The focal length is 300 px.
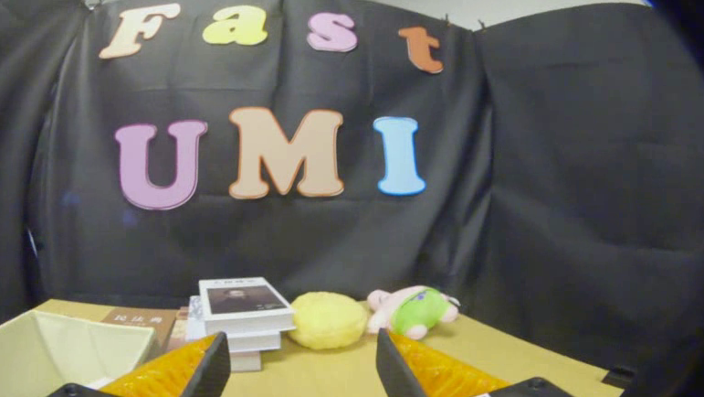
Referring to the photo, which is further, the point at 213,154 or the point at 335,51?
the point at 335,51

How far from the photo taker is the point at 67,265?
0.630 metres

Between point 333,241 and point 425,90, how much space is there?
772mm

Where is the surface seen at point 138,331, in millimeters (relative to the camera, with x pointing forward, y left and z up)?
(228, 223, -161)

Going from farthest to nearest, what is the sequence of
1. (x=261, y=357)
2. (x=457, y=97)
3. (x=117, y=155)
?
(x=457, y=97), (x=117, y=155), (x=261, y=357)

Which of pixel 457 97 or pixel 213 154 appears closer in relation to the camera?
pixel 213 154

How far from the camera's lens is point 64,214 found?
64.4cm

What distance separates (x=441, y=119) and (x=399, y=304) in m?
0.854

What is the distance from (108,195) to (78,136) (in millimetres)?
281

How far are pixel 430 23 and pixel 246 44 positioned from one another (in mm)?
885

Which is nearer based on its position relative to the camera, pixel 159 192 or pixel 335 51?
pixel 159 192

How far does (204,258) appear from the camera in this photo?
2.680 ft

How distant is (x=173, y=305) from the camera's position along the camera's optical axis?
2.502 ft

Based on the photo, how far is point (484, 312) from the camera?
1.072 metres

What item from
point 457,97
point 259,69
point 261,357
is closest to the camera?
point 261,357

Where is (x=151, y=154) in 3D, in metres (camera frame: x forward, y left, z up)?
(0.780, 0.619, 0.175)

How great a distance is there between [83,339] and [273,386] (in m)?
0.288

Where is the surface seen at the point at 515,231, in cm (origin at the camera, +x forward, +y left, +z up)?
(102.3, -63.2, -12.9)

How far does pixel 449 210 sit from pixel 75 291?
54.59 inches

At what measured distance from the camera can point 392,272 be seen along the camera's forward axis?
96.2cm

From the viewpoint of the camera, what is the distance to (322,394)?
35.3cm

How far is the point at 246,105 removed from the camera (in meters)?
0.886

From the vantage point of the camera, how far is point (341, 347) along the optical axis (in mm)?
502
